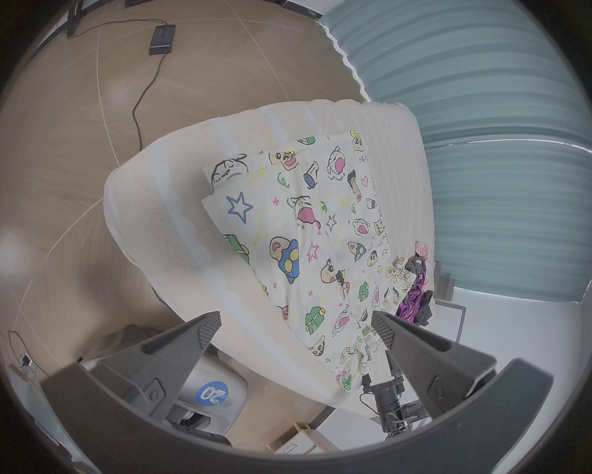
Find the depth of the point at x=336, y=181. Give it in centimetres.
25.2 cm

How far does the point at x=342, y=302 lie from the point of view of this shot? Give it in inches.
10.1 in

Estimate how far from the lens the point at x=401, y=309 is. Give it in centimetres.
48.3 cm

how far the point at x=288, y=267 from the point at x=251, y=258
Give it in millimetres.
46 mm

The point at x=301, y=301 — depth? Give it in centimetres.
20.9 cm

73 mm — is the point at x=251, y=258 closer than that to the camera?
No

